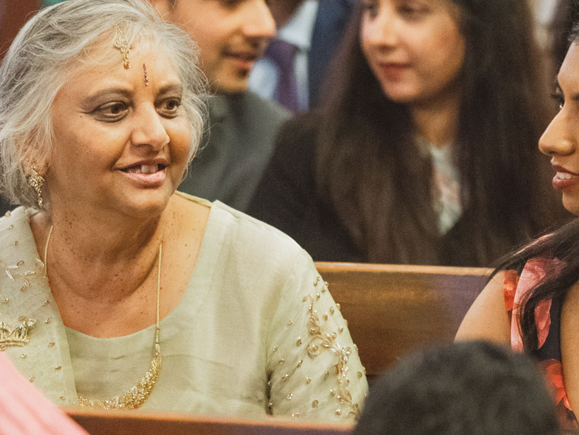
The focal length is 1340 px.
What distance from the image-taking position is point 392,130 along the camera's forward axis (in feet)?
10.5

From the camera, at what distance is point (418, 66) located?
3.17 meters

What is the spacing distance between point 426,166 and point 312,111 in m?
0.32

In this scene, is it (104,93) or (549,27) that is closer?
(104,93)

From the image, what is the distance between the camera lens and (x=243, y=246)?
7.90 ft

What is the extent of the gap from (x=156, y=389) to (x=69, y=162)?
42 cm

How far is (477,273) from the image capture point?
256 cm

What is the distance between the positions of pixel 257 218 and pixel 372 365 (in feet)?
1.81

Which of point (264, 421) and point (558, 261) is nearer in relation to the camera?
point (264, 421)

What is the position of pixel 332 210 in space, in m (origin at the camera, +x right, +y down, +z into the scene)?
(0.10, -0.02, 3.10)

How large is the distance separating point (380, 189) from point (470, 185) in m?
0.22

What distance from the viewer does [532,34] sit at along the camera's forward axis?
3257 mm

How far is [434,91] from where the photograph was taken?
3.22m

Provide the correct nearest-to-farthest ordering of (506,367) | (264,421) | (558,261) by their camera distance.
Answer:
(506,367), (264,421), (558,261)

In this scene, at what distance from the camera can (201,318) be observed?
2362 mm

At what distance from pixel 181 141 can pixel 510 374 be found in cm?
101

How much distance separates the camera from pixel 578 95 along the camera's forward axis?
2145 mm

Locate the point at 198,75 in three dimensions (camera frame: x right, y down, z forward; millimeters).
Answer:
(-175, -274, 2574)

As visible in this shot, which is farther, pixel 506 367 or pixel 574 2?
pixel 574 2

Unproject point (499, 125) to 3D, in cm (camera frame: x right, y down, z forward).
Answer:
(50, -22, 316)

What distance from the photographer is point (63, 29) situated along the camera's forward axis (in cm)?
238

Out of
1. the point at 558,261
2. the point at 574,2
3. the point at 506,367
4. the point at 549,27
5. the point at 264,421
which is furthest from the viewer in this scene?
the point at 549,27

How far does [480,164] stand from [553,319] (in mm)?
953
